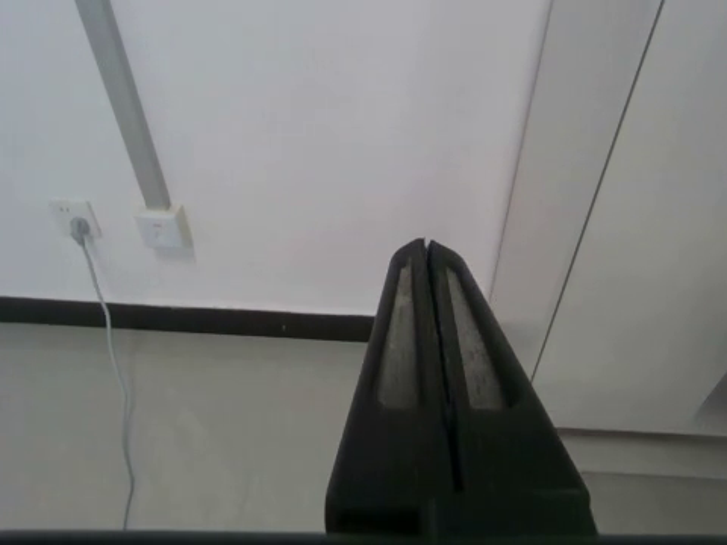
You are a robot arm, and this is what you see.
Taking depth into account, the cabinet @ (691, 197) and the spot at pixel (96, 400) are 32 inches apart.
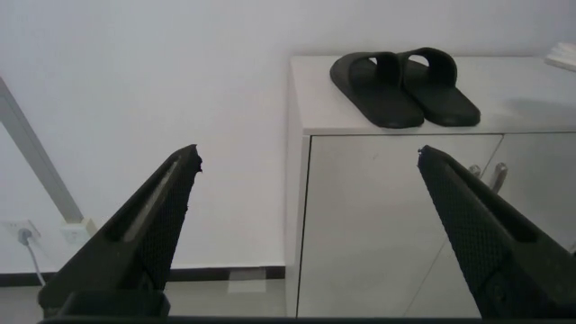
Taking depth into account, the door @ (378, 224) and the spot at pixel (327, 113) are 7 inches apart.
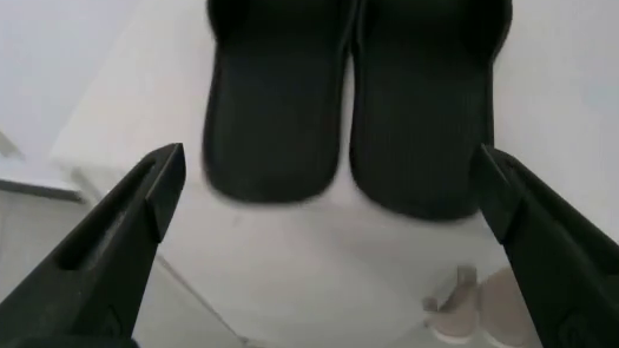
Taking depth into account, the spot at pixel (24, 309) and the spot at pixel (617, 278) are 4 inches apart.
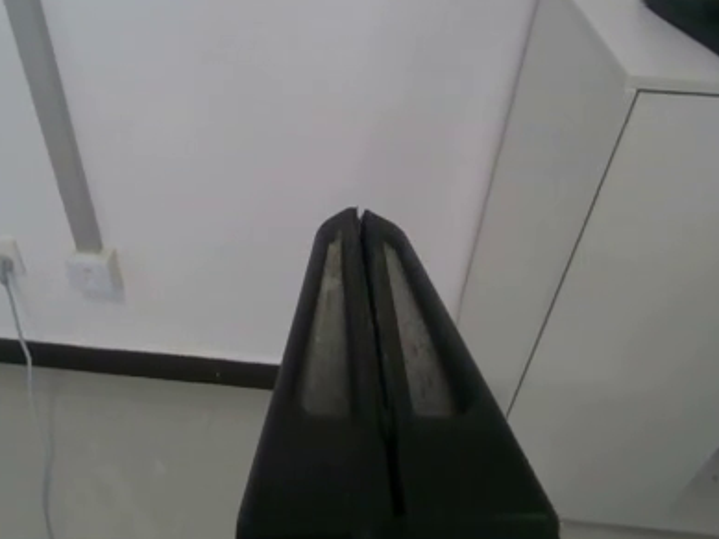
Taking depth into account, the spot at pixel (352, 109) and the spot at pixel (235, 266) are 10 inches apart.
